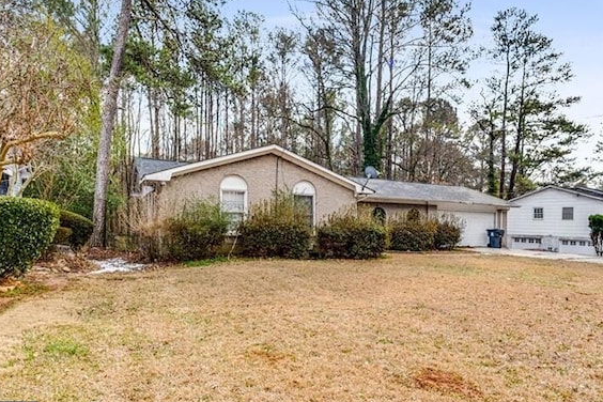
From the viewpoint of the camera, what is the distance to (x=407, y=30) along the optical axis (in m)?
24.2

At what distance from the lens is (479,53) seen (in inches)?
977

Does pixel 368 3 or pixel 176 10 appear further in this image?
pixel 368 3

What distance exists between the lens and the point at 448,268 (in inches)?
478

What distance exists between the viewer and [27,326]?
17.5 ft

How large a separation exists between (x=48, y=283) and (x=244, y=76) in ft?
35.6

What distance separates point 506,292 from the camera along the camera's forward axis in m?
8.37

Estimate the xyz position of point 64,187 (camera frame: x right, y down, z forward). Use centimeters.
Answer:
(-951, -54, 1721)

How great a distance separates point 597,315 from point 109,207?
17774 mm

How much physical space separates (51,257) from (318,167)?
8910 mm

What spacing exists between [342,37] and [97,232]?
55.7 feet

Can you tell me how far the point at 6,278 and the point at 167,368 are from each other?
5984 mm

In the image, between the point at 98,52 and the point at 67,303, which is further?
the point at 98,52

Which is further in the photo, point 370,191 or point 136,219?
point 370,191

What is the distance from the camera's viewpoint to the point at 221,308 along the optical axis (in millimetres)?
6563

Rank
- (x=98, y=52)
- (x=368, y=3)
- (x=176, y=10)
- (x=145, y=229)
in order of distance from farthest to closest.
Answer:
(x=368, y=3), (x=98, y=52), (x=176, y=10), (x=145, y=229)

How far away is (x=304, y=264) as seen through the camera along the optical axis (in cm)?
1218

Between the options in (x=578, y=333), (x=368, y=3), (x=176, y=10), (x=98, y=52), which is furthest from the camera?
(x=368, y=3)

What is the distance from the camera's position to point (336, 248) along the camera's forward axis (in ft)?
46.3

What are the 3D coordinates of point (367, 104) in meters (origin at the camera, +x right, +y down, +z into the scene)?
(3.99, -5.86, 25.29)

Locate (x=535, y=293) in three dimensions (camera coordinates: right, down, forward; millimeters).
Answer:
(4688, 1854, 8340)

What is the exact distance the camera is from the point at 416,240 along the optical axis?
1783 cm

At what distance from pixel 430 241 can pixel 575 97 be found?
15773 millimetres
